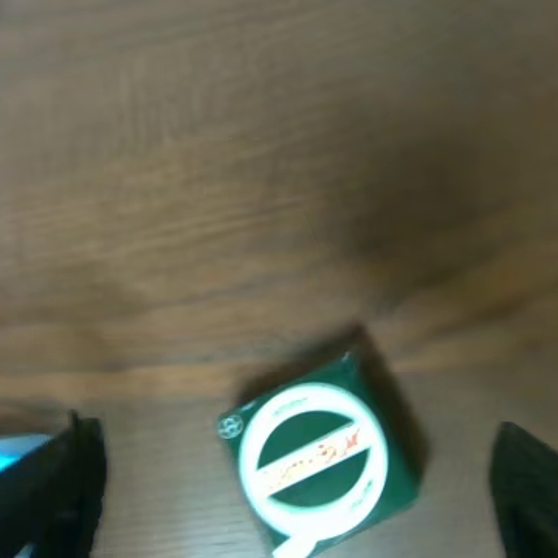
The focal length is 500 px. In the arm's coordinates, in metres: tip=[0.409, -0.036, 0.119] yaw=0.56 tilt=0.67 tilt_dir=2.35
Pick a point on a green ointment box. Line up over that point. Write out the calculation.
Green ointment box: at (324, 473)
Where the gripper would land: (343, 425)
Gap right in the image ≈ -0.008 m
Gap up in the image ≈ -0.019 m
Image right, in the arm's axes = (cos(yaw), sin(yaw)) = (cos(0.56), sin(0.56)) = (0.847, 0.531)
Image up, in the arm's axes = (-sin(yaw), cos(yaw)) = (-0.531, 0.847)
Move = gap right × image right + gap up × image up = -0.008 × (0.847, 0.531) + (-0.019) × (-0.531, 0.847) = (0.003, -0.020) m
Target = tip + move = (0.409, -0.036) + (0.003, -0.020) = (0.412, -0.056) m
Length of the move = √(0.003² + (-0.020)²) = 0.02022 m
Lined up before the move (within 0.02 m)? 0.02022 ≥ 0.02, so no
